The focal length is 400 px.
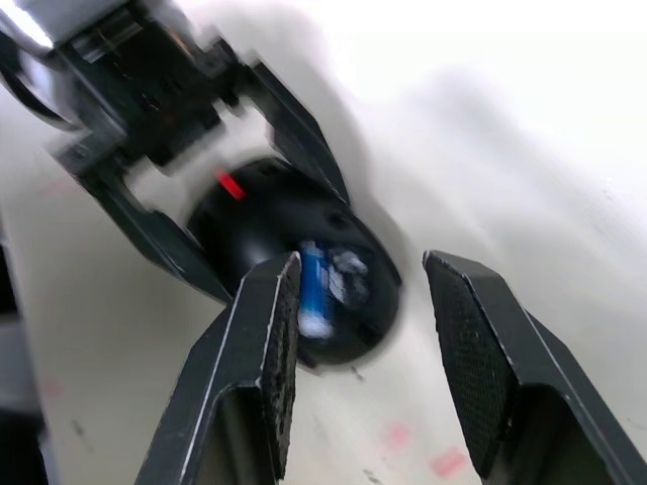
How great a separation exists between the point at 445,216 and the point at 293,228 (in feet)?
0.22

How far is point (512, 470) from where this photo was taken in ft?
0.20

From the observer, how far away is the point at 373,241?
150mm

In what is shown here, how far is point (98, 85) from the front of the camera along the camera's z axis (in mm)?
131

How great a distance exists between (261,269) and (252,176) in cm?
9.0

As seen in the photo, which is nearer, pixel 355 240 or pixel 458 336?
pixel 458 336

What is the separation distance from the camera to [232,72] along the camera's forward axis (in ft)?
0.51

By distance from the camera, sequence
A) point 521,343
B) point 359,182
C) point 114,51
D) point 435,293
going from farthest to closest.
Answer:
point 359,182, point 114,51, point 435,293, point 521,343

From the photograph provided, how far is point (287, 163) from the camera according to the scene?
0.17 metres

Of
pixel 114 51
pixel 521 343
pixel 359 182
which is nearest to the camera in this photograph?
pixel 521 343

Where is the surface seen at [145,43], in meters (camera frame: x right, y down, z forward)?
(-0.063, -0.069, 0.139)

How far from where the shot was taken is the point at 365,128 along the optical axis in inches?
7.69

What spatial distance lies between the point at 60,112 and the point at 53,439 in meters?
0.14

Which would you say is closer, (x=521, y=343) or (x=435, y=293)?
(x=521, y=343)

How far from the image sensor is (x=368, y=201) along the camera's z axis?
181mm

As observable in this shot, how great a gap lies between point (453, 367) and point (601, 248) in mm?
110

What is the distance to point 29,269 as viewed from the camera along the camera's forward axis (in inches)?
8.08

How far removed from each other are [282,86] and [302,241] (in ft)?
0.22

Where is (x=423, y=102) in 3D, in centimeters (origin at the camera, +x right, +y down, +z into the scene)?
(5.2, -6.6, 19.4)

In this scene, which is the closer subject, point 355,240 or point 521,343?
point 521,343

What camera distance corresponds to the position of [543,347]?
0.06m

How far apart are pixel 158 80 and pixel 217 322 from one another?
11.0cm

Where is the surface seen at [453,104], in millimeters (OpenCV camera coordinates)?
(65, -64, 190)
